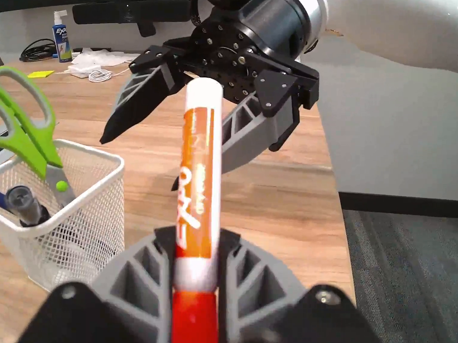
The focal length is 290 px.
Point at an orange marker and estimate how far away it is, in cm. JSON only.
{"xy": [194, 303], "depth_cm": 10.3}
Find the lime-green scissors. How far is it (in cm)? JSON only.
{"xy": [28, 139], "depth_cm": 23.7}
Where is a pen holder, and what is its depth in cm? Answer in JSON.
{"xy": [69, 247], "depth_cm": 19.6}
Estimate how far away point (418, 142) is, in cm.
120.9
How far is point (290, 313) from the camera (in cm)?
7.0
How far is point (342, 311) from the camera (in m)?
0.069
